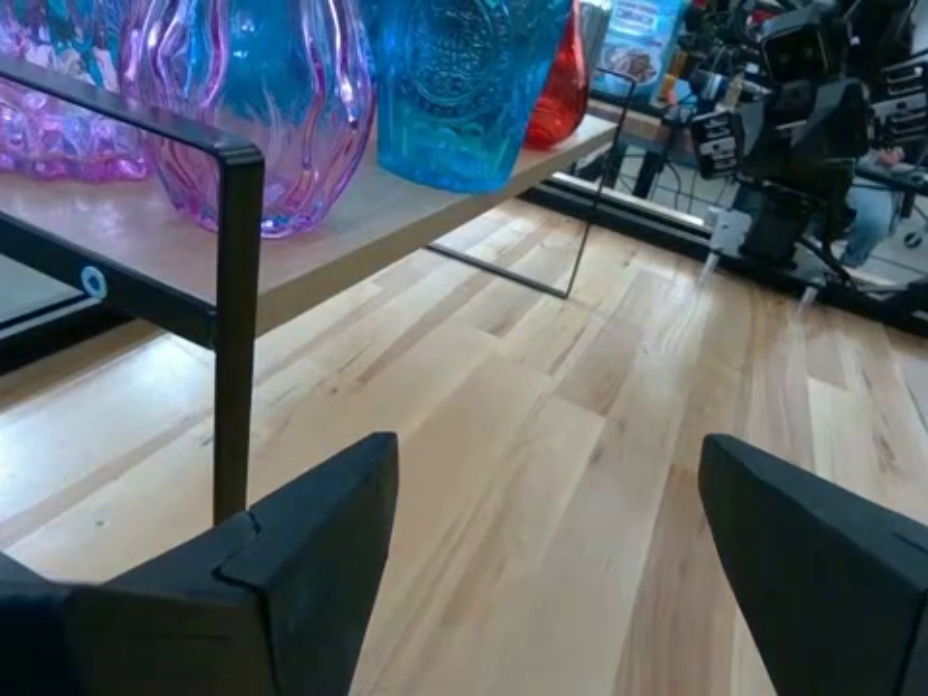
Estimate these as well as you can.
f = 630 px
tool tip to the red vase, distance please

26.1 cm

